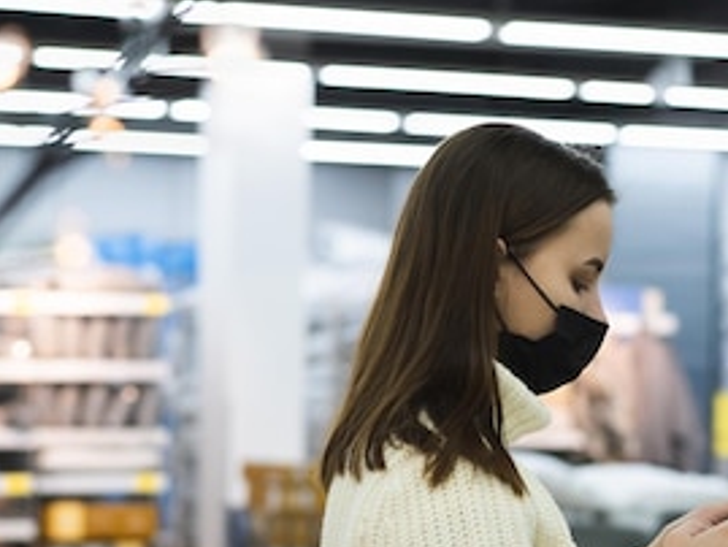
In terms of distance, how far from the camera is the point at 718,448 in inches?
474

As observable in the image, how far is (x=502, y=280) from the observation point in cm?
166

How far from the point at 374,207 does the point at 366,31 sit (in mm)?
9832

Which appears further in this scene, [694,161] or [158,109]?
[694,161]

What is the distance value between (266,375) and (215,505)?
2.57 ft

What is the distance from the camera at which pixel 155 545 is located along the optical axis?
11043 mm

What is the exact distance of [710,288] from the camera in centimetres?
1528

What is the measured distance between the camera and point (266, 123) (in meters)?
11.2

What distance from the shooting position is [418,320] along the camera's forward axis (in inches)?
63.7

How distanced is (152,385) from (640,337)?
124 inches

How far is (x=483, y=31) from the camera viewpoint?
9908 mm

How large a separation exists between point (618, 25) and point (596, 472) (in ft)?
7.72

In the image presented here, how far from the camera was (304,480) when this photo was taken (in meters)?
10.3

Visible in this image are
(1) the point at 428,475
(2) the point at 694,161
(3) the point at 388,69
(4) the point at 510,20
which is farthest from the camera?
(2) the point at 694,161

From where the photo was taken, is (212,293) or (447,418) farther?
(212,293)

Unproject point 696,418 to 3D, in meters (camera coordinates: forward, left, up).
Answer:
(13.34, -2.04, -0.89)

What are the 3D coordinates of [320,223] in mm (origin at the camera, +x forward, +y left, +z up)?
(18963, 375, 434)

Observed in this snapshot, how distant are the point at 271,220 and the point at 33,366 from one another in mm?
1482

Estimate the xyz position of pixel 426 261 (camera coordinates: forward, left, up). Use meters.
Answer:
(1.63, -0.05, 0.01)

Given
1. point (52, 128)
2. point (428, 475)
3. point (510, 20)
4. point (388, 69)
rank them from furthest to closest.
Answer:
point (388, 69) > point (510, 20) > point (428, 475) > point (52, 128)

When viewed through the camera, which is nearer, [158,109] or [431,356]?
[158,109]

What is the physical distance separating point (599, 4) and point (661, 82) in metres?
0.57

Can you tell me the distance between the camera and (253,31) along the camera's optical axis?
10768 millimetres
